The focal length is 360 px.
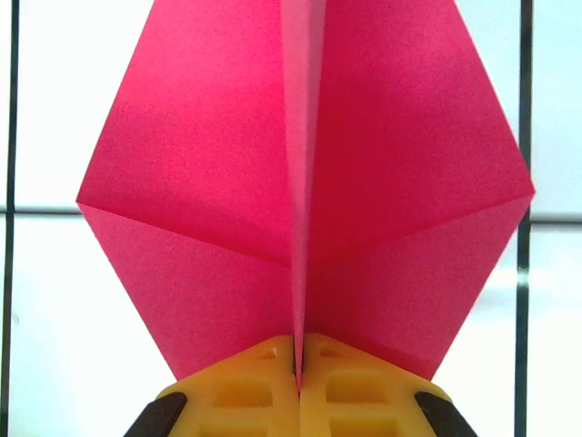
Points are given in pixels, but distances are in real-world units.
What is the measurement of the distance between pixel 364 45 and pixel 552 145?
0.08 meters

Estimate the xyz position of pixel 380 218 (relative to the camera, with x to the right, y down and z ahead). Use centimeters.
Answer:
(2.1, -0.1, 8.2)

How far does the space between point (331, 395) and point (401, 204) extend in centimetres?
4.4

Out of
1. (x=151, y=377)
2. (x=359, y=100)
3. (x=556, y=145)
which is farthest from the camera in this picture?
(x=151, y=377)

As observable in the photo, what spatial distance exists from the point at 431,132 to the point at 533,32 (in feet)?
0.25

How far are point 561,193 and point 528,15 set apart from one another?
0.202 ft

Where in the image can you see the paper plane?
(309,183)

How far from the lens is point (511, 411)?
0.398 feet

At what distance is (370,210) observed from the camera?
0.08 metres

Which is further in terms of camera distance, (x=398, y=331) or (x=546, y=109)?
(x=546, y=109)

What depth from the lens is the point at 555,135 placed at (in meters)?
0.12

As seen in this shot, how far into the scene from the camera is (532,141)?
12.1 centimetres

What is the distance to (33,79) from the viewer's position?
0.488 ft

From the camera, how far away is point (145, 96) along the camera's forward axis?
85 millimetres

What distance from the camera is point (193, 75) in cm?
8.4

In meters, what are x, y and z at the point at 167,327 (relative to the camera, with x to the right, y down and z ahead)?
(-0.031, 0.027, 0.091)

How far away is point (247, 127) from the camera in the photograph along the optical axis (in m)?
0.08
